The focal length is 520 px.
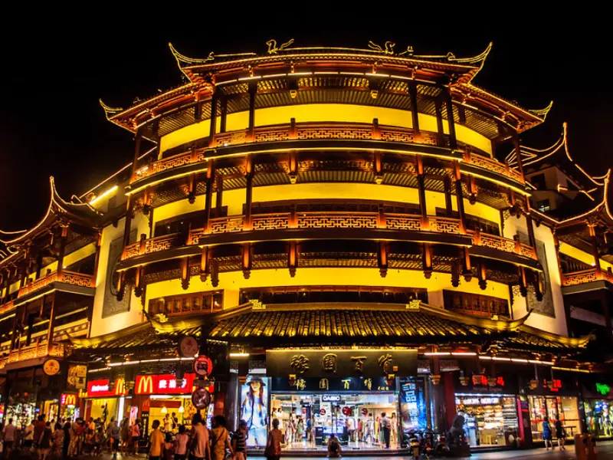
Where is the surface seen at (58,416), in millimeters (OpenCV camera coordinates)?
(-13618, 10251, 28562)

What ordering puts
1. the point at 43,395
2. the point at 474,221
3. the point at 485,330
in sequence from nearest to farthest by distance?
1. the point at 485,330
2. the point at 474,221
3. the point at 43,395

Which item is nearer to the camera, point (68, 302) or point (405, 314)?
point (405, 314)

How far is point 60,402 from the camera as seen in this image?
102ft

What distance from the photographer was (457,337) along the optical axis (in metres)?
21.5

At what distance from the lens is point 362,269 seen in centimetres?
2598

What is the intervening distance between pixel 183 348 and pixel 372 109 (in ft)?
56.0

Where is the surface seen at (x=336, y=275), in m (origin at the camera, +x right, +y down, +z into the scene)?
(1.50, 2.26, 25.81)

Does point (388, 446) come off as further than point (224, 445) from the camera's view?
Yes

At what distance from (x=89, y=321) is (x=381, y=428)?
20.0 m

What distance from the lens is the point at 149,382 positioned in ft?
90.0

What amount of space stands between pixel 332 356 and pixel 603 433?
23.8m

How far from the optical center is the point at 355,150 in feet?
82.5

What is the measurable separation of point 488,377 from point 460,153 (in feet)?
36.8

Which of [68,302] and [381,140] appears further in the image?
[68,302]

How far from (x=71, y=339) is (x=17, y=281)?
29546mm

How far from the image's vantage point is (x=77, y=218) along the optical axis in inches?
1340

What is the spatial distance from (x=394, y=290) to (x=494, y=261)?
17.3ft

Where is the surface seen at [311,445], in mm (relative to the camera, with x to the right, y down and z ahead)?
(244, 10549, 25516)

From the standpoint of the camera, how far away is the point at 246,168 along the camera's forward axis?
2556 cm

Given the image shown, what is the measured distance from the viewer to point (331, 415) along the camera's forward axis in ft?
84.6

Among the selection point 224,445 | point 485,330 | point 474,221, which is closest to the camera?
point 224,445

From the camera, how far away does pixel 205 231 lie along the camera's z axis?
24797mm
